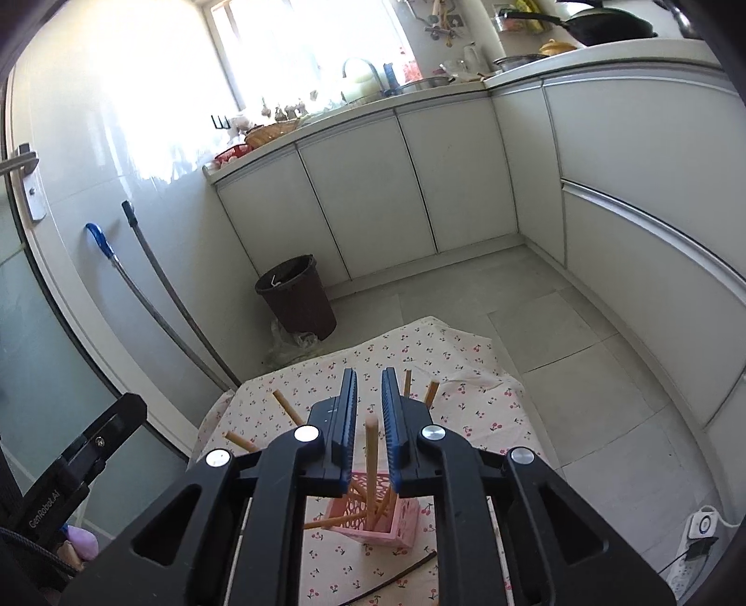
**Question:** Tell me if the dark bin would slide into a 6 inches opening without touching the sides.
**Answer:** No.

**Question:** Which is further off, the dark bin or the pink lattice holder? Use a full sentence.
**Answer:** Comparing the pink lattice holder and the dark bin, the more distant object is the dark bin.

